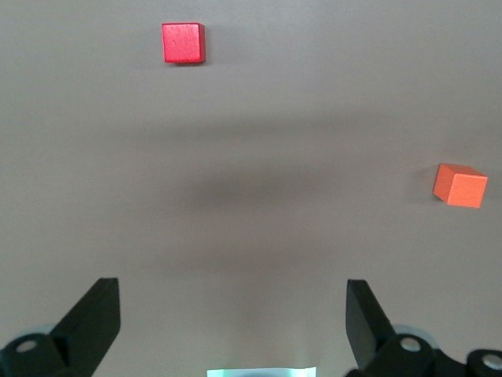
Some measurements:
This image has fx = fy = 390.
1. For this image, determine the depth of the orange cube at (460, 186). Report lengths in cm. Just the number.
54.8
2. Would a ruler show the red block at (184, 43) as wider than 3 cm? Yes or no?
yes
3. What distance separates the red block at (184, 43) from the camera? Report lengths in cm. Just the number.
49.4
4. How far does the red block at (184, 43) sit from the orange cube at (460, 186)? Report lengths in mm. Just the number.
432
